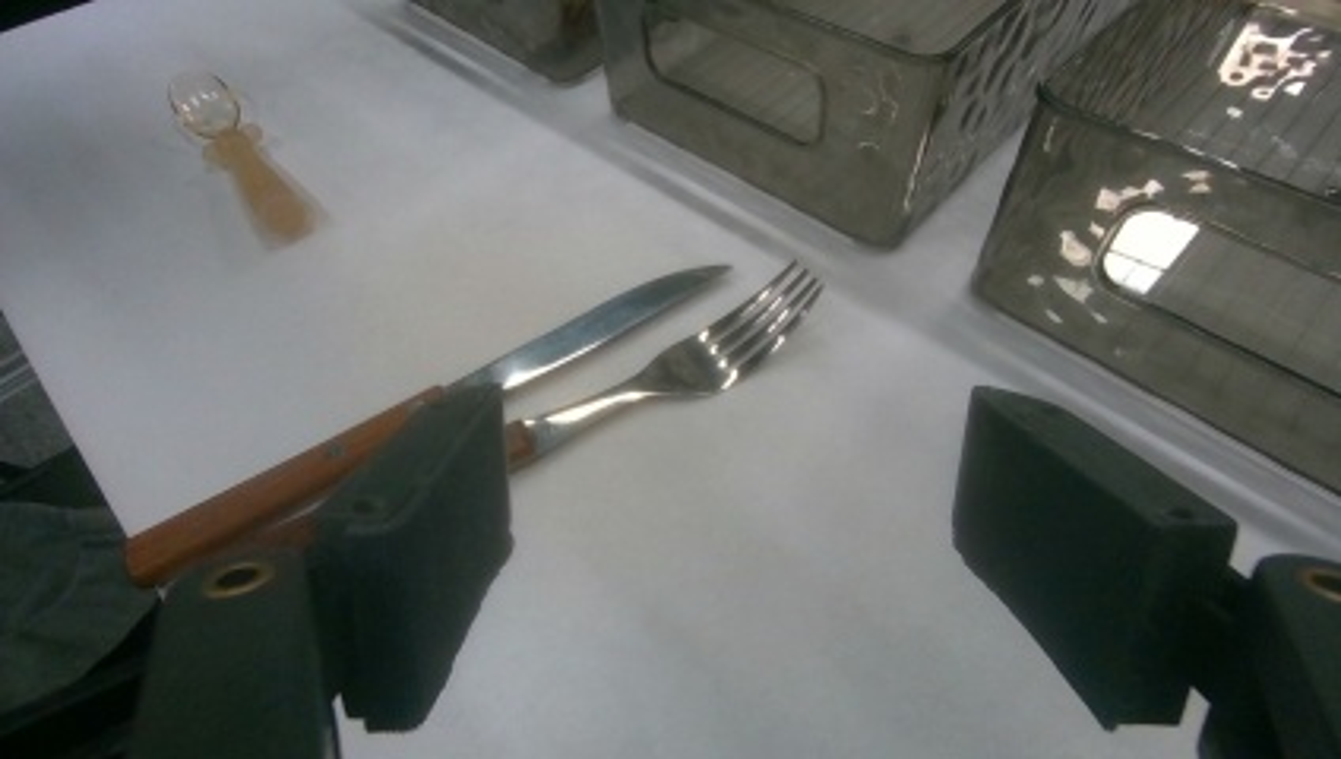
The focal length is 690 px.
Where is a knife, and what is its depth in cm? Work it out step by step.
Position in the image: (264, 498)
Opposite edges: (127, 569), (730, 268)
Size in pixels = √((730 - 127)² + (569 - 268)²) = 674 px
Real size ≈ 20.5 cm
Distance from the camera = focal length · real size / size in pixels = 690 · 20.5 / 674 = 21.0 cm
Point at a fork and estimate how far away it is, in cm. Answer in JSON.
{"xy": [700, 368], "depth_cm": 22.7}
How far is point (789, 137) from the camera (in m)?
0.243
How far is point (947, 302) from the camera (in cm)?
23.9
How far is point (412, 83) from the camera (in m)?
0.342
